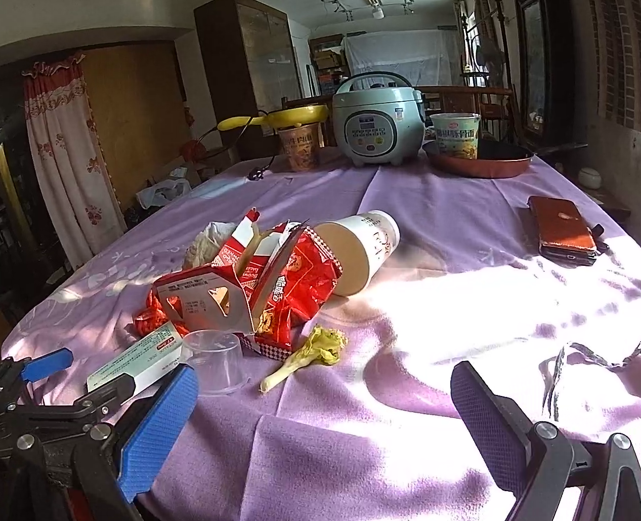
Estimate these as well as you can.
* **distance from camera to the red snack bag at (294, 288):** 253 millimetres.
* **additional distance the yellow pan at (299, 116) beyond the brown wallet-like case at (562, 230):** 387 millimetres.
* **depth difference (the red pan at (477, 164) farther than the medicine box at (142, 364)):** 295 millimetres.
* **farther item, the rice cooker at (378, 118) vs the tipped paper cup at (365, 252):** The rice cooker.
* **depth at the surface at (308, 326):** 259 millimetres.
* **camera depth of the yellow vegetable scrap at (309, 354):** 218 millimetres.
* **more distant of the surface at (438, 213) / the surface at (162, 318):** The surface at (438, 213).
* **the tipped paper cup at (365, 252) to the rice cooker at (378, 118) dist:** 451 millimetres.
